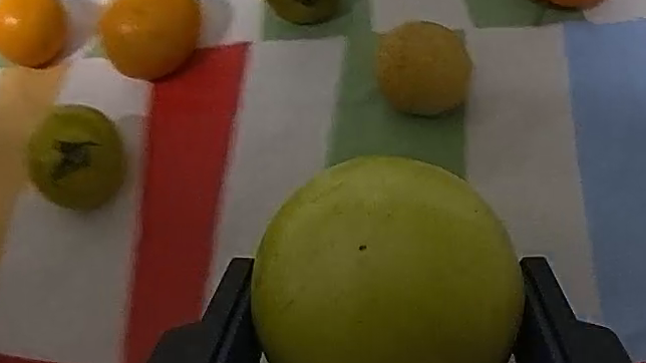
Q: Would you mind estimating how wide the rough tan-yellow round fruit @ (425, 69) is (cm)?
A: 2.6 cm
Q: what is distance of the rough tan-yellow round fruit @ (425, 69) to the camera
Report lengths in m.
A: 0.165 m
